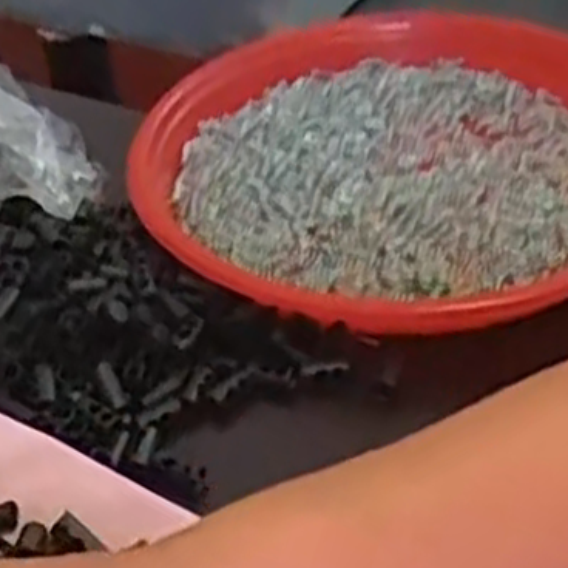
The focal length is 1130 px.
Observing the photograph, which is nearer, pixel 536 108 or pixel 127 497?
pixel 127 497

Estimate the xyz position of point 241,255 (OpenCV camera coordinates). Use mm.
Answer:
(-18, -12, 472)

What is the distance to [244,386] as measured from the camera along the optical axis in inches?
16.25

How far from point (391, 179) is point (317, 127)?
0.050 m

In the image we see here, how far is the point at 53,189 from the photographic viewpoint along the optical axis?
495 mm

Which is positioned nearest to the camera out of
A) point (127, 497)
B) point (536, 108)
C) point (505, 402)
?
point (505, 402)

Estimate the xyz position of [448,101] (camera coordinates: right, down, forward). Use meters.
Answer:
(0.081, -0.090, 0.561)

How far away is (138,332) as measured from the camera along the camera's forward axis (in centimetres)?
41.7

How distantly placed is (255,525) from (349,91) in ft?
1.093

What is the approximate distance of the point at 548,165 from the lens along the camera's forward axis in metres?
0.512

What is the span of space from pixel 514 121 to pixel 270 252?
0.149 m

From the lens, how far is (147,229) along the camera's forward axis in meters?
0.467

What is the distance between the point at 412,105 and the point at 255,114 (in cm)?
7.8

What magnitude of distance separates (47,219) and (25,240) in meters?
0.030

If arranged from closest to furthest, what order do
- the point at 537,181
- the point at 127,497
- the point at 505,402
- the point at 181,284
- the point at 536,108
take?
the point at 505,402 < the point at 127,497 < the point at 181,284 < the point at 537,181 < the point at 536,108

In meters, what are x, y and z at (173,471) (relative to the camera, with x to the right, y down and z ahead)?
(-0.038, 0.064, 0.383)

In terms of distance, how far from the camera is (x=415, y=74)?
1.889ft

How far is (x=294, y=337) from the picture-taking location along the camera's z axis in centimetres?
43.8

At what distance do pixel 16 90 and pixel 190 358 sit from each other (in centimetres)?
17.4

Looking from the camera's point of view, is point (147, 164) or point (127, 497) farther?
point (147, 164)

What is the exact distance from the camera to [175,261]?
45.3 cm

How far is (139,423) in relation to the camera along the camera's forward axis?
0.397m

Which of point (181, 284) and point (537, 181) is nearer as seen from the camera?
point (181, 284)
